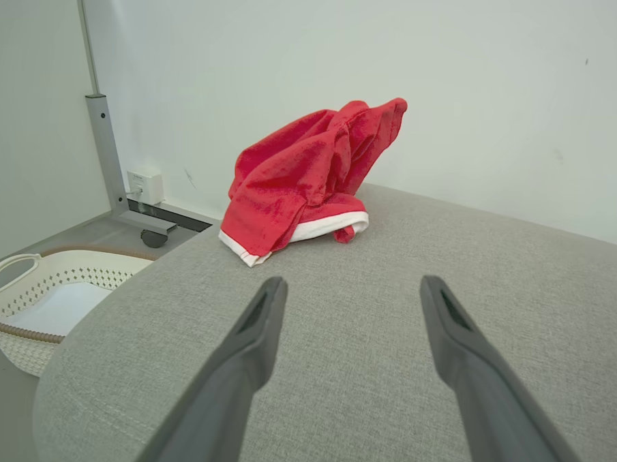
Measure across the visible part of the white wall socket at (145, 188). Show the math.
Physical size: about 10.6 cm
Endpoints: (144, 169), (147, 203)
Size in pixels = sqrt((147 - 144)^2 + (203 - 169)^2) = 34 px
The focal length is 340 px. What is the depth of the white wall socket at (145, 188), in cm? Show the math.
Distance = focal length * physical size / size in pixels = 340 * 10.6 / 34 = 106.0 cm
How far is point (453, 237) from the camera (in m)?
0.401
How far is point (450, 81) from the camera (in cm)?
65.0
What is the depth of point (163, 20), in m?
0.799
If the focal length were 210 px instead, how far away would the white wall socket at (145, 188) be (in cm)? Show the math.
Distance = focal length * physical size / size in pixels = 210 * 10.6 / 34 = 65.5 cm
